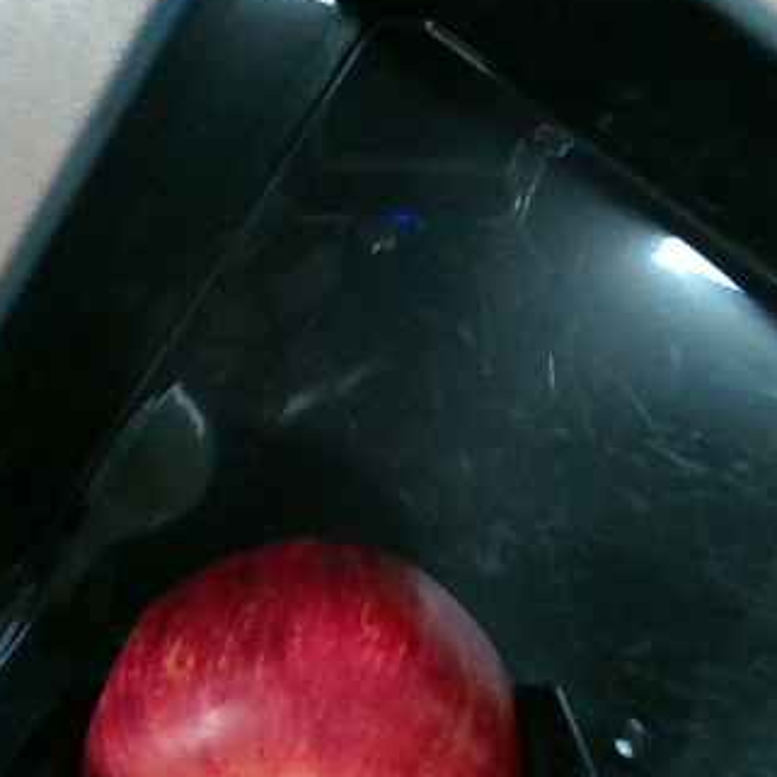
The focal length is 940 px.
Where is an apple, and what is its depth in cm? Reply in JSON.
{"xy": [301, 739], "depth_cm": 12.0}
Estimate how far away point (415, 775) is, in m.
0.121
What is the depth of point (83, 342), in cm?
16.2
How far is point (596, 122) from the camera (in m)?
0.192
